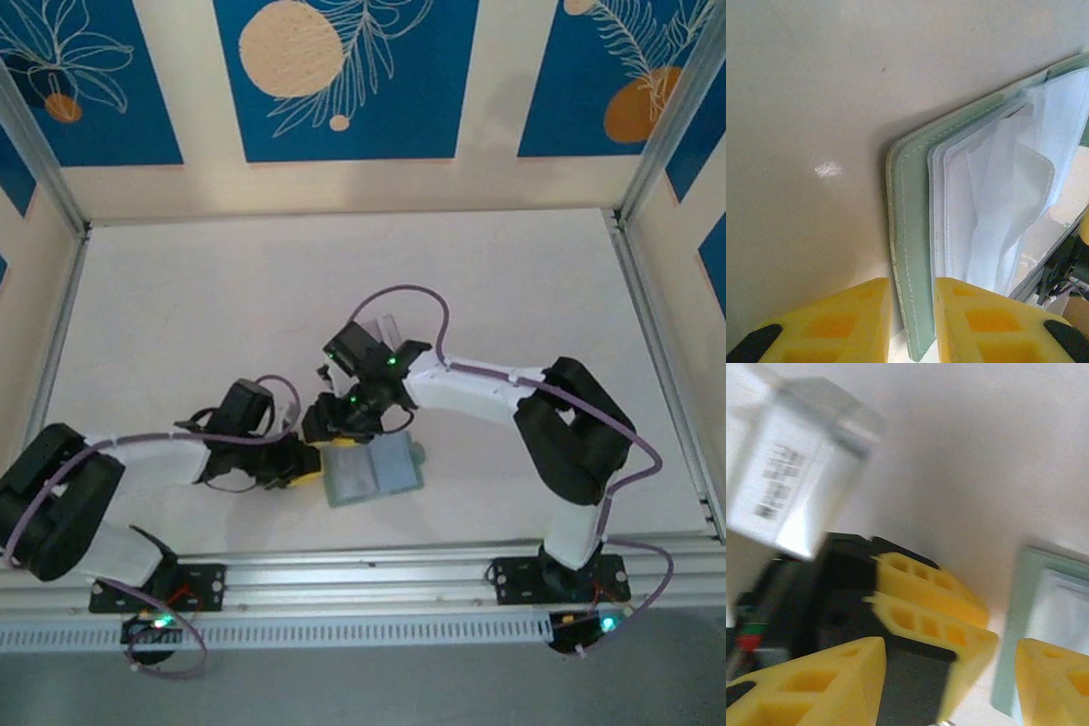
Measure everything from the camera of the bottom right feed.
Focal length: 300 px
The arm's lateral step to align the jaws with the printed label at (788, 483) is 4.2 centimeters to the left.
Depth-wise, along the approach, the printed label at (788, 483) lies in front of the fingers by 0.6 centimeters.
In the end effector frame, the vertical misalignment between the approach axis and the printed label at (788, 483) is 5.2 centimeters up.
